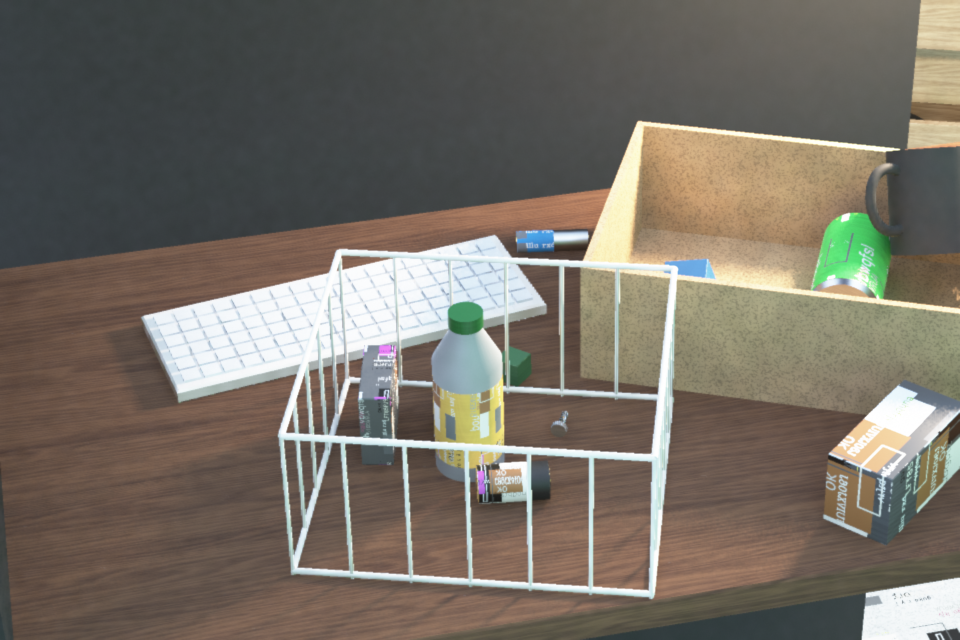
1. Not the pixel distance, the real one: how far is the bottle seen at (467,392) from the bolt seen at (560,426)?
Roughly 13 centimetres in a straight line.
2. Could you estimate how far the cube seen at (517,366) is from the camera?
214 centimetres.
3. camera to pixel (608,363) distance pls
Close to 215 centimetres.
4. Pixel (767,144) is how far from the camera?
It's about 227 centimetres away.
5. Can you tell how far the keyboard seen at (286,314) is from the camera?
Estimated at 223 centimetres.
